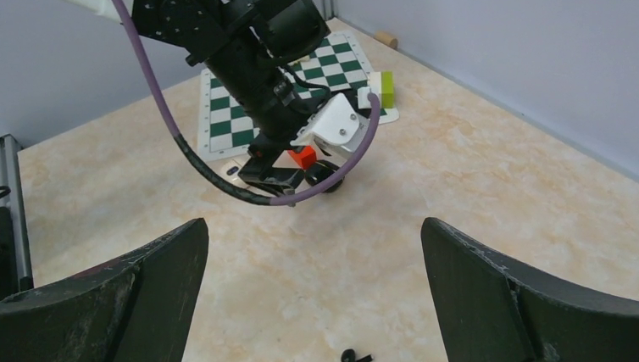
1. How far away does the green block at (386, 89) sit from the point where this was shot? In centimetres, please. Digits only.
60.3
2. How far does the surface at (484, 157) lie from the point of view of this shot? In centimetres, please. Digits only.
52.6
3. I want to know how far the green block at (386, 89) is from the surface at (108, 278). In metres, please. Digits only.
0.569
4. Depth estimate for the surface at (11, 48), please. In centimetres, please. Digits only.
61.4
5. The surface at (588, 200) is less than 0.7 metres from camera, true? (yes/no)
Yes.
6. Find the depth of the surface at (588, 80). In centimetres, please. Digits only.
48.8
